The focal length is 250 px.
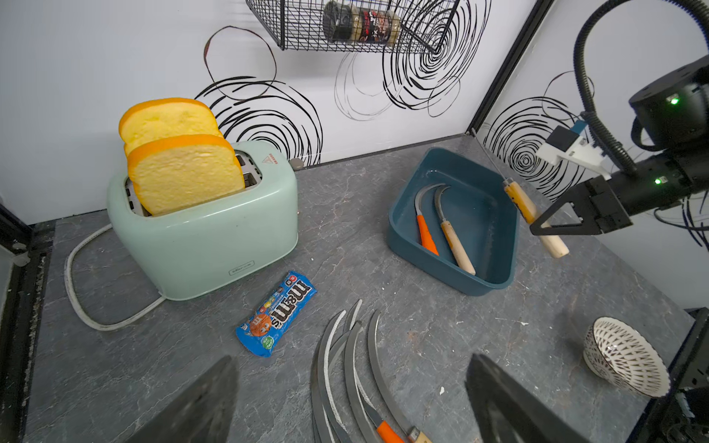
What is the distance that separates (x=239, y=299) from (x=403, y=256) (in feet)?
0.99

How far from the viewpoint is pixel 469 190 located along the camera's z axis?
2.217 feet

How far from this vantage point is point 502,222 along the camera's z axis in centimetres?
59.9

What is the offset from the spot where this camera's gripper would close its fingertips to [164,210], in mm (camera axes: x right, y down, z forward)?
(-217, -65, 192)

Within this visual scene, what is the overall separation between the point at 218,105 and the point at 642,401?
0.90 meters

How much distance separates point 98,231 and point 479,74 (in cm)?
99.7

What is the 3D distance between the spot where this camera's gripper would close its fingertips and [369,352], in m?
0.32

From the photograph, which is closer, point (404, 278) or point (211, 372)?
point (211, 372)

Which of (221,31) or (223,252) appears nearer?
(223,252)

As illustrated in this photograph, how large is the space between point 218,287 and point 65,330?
0.632ft

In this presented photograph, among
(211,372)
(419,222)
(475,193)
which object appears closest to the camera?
(211,372)

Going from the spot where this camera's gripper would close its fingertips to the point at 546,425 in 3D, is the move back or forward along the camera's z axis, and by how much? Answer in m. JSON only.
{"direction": "back", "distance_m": 0.036}

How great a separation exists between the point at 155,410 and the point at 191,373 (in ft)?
0.15

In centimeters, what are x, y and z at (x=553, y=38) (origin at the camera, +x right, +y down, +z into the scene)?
(55.0, -47.2, 67.6)

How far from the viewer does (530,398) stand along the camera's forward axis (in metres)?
0.07

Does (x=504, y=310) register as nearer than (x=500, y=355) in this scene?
No

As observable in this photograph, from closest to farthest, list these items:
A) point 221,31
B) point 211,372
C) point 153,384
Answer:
point 211,372, point 153,384, point 221,31

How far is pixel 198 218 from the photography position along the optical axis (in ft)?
0.96

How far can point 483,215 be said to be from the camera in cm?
62.9

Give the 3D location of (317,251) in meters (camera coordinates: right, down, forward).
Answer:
(-0.069, 0.051, 0.483)

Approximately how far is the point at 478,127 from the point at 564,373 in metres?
0.75

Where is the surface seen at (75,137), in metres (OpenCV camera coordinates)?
(-0.446, -0.130, 0.398)

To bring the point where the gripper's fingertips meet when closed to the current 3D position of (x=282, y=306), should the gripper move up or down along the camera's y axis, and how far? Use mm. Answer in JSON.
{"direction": "down", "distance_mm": 72}

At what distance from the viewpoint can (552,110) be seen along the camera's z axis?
719mm

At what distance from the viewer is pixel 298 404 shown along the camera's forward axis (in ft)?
1.09

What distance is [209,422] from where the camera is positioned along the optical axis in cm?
7.8

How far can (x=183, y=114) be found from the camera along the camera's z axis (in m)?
0.29
